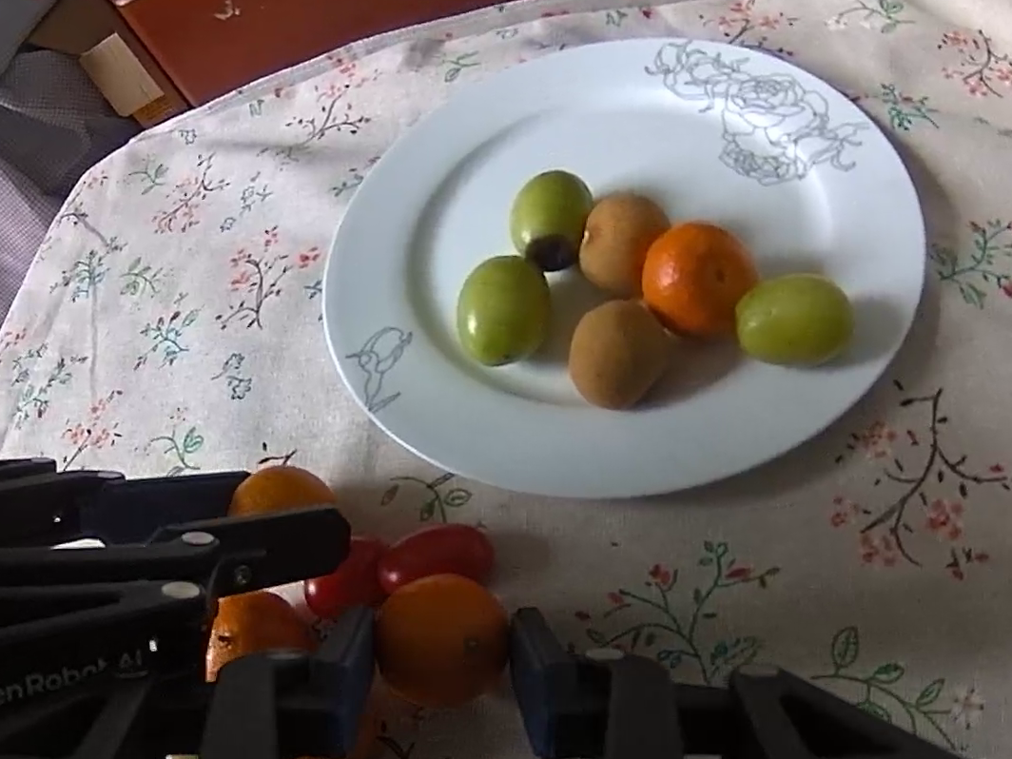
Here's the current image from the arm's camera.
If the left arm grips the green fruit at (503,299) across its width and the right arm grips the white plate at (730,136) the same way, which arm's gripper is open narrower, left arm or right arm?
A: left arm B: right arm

A: left arm

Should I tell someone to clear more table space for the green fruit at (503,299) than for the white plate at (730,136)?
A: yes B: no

B: no

